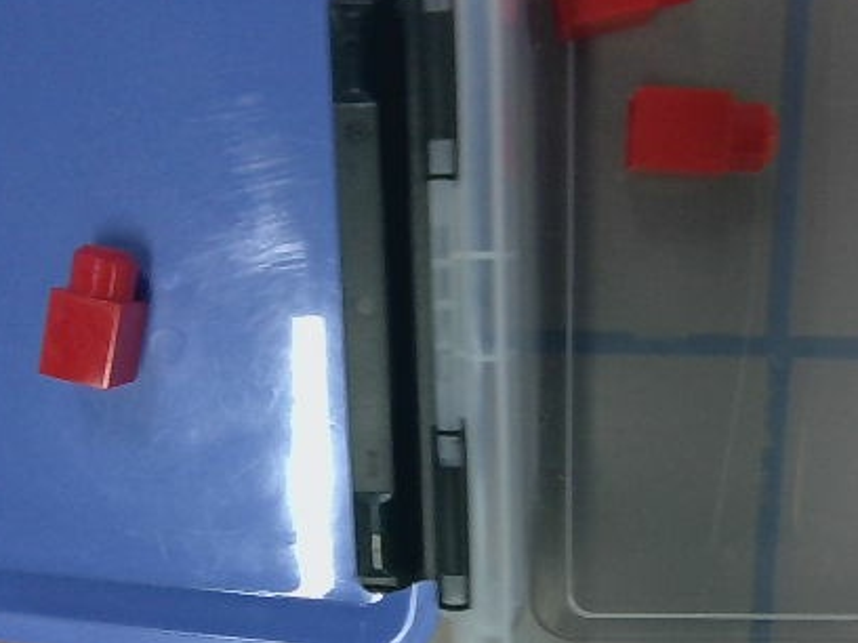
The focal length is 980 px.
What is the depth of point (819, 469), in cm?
44.1
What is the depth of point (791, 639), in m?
0.458
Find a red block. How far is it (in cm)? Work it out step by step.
Pixel: (95, 316)
Edges: (86, 384), (106, 249)
Span in the image = √((106 - 86)² + (384 - 249)²) = 136 px
Physical span ≈ 5.8 cm
Depth = focal length · physical span / span in the image = 980 · 5.8 / 136 = 41.8 cm
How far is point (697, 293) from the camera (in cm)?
42.7
